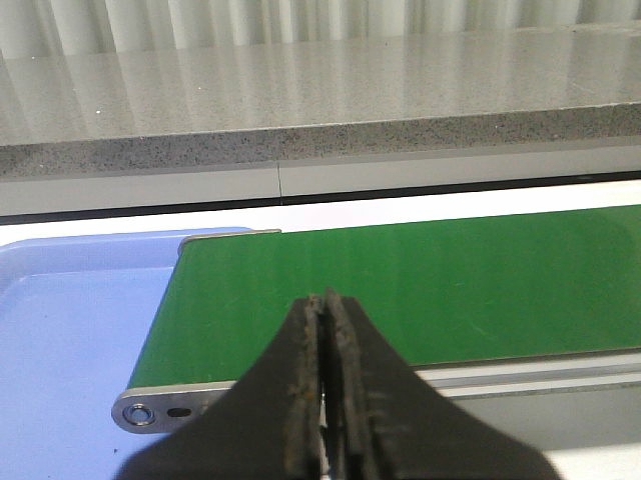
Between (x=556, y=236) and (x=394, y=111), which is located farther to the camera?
(x=394, y=111)

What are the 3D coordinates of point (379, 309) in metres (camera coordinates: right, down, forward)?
(0.034, 0.054, 0.291)

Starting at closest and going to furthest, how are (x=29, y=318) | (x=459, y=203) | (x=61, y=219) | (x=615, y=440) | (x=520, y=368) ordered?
(x=520, y=368), (x=615, y=440), (x=29, y=318), (x=459, y=203), (x=61, y=219)

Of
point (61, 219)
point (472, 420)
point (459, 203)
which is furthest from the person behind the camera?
point (61, 219)

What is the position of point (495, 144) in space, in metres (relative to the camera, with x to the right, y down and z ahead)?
(0.197, -0.083, 0.558)

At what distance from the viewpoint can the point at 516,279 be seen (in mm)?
308

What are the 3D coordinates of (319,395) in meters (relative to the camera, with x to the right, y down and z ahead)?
(0.000, 0.030, 0.082)

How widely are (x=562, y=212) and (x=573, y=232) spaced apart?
0.030 metres

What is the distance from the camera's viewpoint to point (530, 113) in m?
0.539

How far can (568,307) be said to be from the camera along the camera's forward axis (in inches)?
11.08

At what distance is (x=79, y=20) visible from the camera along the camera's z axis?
1021 millimetres

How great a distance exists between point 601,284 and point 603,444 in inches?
3.58

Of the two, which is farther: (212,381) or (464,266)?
(464,266)

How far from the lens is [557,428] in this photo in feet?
0.935

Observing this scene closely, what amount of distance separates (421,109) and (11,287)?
454 mm

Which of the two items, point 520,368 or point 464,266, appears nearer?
point 520,368

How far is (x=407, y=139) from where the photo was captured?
546 millimetres

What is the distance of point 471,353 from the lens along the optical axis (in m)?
0.255

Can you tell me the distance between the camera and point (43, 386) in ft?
1.128

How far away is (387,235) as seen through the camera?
366mm

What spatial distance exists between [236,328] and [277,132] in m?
0.295

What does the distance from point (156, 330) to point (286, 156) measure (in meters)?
0.300

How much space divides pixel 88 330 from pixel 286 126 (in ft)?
0.918
